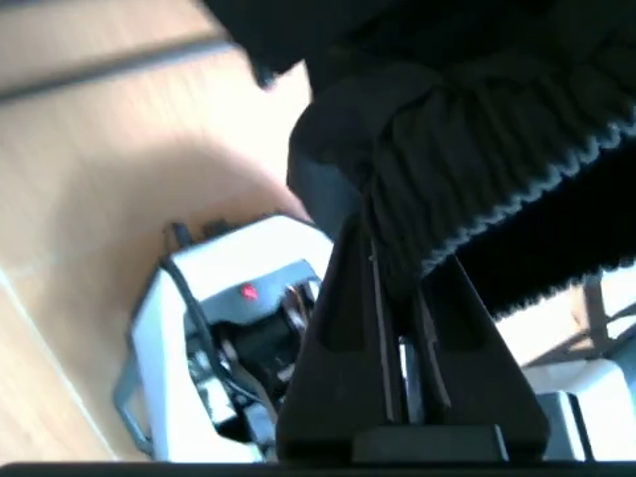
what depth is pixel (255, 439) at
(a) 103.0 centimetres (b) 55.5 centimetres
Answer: a
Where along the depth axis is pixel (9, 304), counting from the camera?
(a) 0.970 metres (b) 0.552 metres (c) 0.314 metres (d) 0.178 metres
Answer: a
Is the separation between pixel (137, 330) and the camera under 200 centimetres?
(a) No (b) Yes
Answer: b
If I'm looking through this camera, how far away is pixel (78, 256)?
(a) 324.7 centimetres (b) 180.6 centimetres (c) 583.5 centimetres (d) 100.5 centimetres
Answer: d
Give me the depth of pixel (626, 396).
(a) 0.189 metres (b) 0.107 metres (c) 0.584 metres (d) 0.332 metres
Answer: d
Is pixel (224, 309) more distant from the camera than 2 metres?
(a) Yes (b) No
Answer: b
